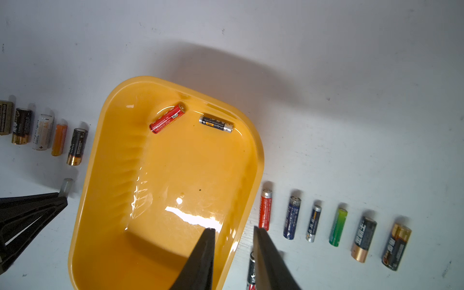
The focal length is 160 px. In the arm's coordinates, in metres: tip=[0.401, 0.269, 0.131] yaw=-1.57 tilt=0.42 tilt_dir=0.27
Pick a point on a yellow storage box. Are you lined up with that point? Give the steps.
Yellow storage box: pixel (261, 161)
Spot straight below the gripper: (242, 182)
Gap right in the image: about 0.019 m
Gap up in the image: about 0.034 m
Image right, in the arm's axes = (cos(yaw), sin(yaw)) = (cos(-1.57), sin(-1.57)) = (0.001, -1.000)
Image up, in the arm's axes = (-sin(yaw), cos(yaw)) = (1.000, 0.001)
Move = gap right * image right + gap up * image up = 0.019 * (0.001, -1.000) + 0.034 * (1.000, 0.001) = (0.034, -0.019) m
New position = tip + move = (0.401, 0.269) + (0.034, -0.019) = (0.435, 0.250) m
Length of the move = sqrt(0.034^2 + (-0.019)^2) = 0.039 m
Lined up (within 0.02 m)? 0.039 >= 0.02, so no
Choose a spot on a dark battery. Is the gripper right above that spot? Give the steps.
Dark battery: pixel (216, 123)
Spot straight below the gripper: (242, 182)
Gap right in the image: about -0.032 m
Gap up in the image: about 0.068 m
Image right, in the arm's axes = (cos(yaw), sin(yaw)) = (cos(-1.57), sin(-1.57)) = (0.001, -1.000)
Image up, in the arm's axes = (-sin(yaw), cos(yaw)) = (1.000, 0.001)
Move = gap right * image right + gap up * image up = -0.032 * (0.001, -1.000) + 0.068 * (1.000, 0.001) = (0.068, 0.032) m
New position = tip + move = (0.401, 0.269) + (0.068, 0.032) = (0.469, 0.301) m
Length of the move = sqrt(0.068^2 + 0.032^2) = 0.075 m
Lined up (within 0.02 m)? 0.075 >= 0.02, so no
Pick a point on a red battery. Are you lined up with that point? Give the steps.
Red battery: pixel (167, 118)
Spot straight below the gripper: (242, 182)
Gap right in the image: about -0.093 m
Gap up in the image: about 0.073 m
Image right, in the arm's axes = (cos(yaw), sin(yaw)) = (cos(-1.57), sin(-1.57)) = (0.001, -1.000)
Image up, in the arm's axes = (-sin(yaw), cos(yaw)) = (1.000, 0.001)
Move = gap right * image right + gap up * image up = -0.093 * (0.001, -1.000) + 0.073 * (1.000, 0.001) = (0.073, 0.093) m
New position = tip + move = (0.401, 0.269) + (0.073, 0.093) = (0.474, 0.362) m
Length of the move = sqrt(0.073^2 + 0.093^2) = 0.118 m
Lined up (within 0.02 m)? 0.118 >= 0.02, so no
